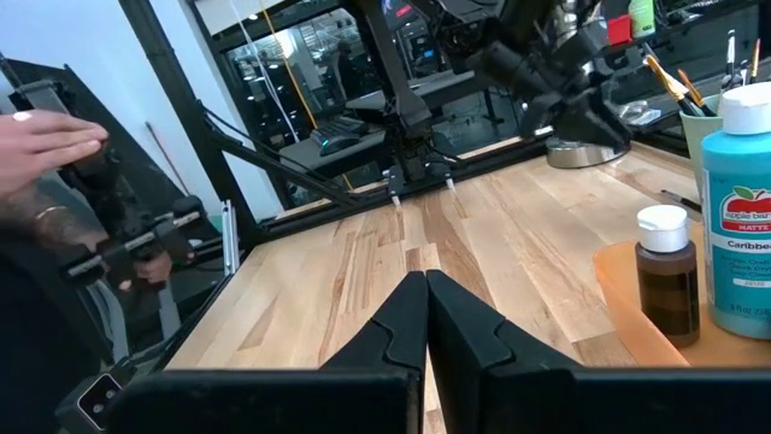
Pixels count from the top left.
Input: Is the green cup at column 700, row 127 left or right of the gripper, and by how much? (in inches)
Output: right: 10.8 in
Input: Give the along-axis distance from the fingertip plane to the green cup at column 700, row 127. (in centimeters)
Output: 27.2 cm
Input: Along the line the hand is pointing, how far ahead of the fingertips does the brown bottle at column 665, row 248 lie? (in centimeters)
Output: 12.8 cm
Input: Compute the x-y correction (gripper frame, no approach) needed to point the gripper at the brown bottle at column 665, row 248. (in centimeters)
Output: right: 16.2 cm, then down: 5.0 cm
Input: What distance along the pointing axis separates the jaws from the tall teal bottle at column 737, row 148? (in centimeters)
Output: 12.2 cm
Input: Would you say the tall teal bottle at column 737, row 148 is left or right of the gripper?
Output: right
